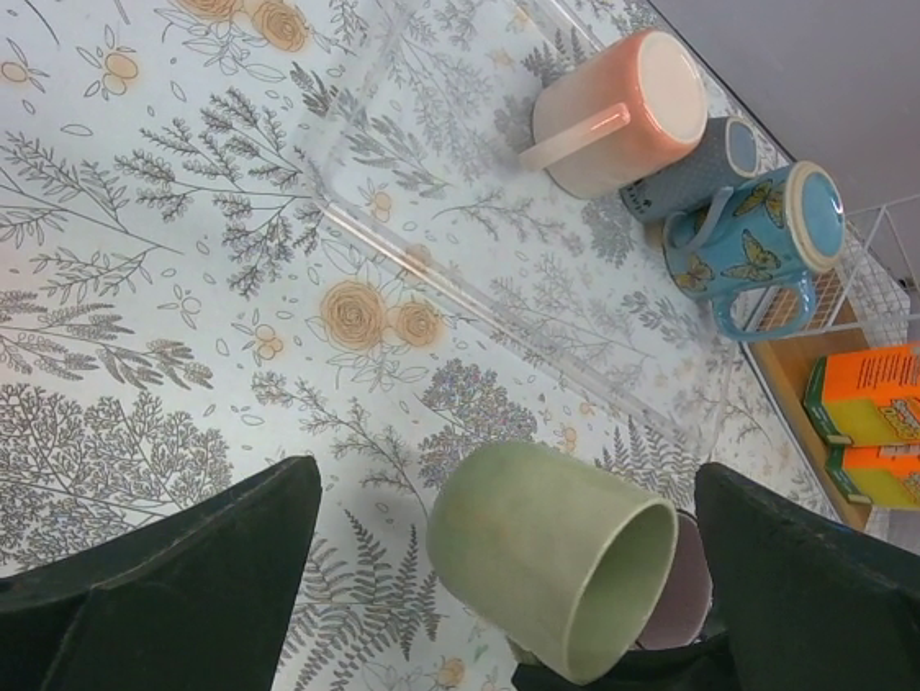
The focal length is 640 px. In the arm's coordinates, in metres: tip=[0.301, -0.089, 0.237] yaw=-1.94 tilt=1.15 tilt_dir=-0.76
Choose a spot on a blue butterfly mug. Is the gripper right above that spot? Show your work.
Blue butterfly mug: at (765, 233)
Going straight down, the gripper lands at: (221, 477)
Error right in the image: about 0.334 m
Error up in the image: about 0.181 m
Image right, in the arm's axes = (cos(yaw), sin(yaw)) = (cos(-1.94), sin(-1.94)) = (-0.361, -0.933)
Image up, in the arm's axes = (-sin(yaw), cos(yaw)) = (0.933, -0.361)
Move = error right * image right + error up * image up = 0.334 * (-0.361, -0.933) + 0.181 * (0.933, -0.361) = (0.048, -0.377) m
Goal = tip + move = (0.301, -0.089) + (0.048, -0.377) = (0.349, -0.466) m
Distance to move = sqrt(0.048^2 + (-0.377)^2) = 0.380 m
Lined up (within 0.02 m)? 0.380 >= 0.02, so no
